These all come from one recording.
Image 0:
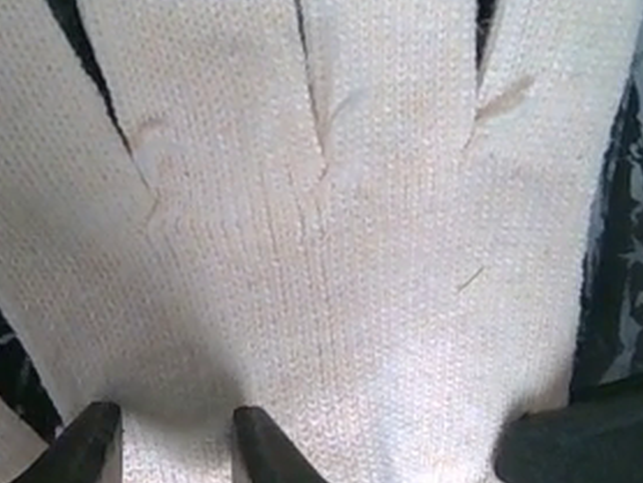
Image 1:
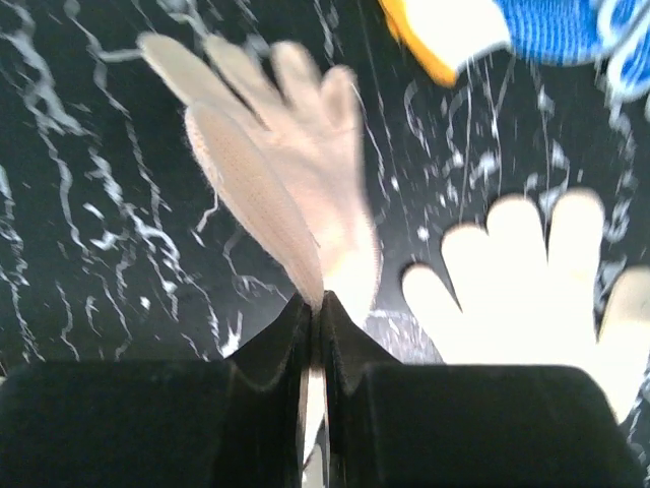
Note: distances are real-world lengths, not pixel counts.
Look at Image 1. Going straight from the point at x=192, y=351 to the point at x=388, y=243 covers 153 millimeters.
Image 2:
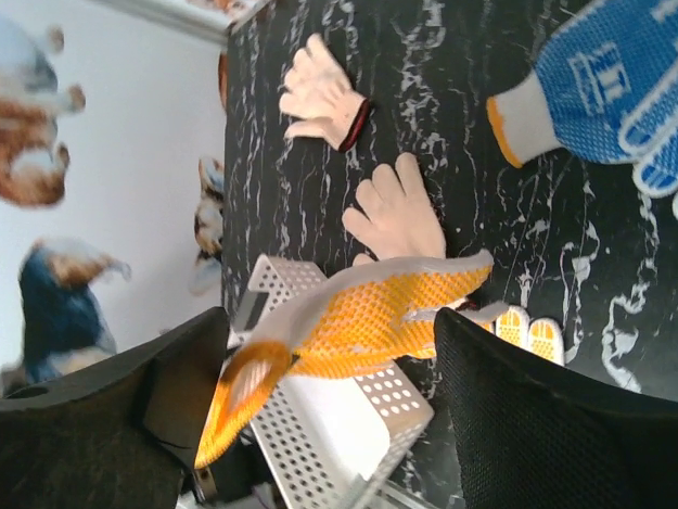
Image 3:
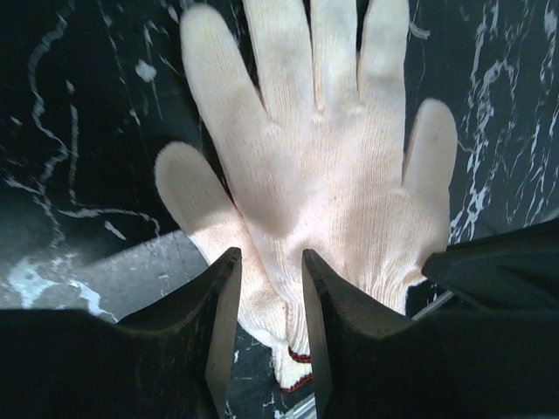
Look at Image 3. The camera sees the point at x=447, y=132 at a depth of 199 millimeters.
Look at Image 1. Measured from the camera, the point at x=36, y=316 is 274 millimeters away.
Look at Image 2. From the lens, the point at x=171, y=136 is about 856 millimeters away.
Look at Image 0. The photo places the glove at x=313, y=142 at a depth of 142 millimeters.
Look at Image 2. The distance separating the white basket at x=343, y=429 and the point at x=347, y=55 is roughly 493 millimeters.
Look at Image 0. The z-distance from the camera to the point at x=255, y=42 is 133 millimeters.
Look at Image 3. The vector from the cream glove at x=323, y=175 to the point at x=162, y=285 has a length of 96 millimeters.
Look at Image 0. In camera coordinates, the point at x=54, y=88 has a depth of 125 millimeters.
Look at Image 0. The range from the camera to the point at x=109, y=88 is 128 millimeters.
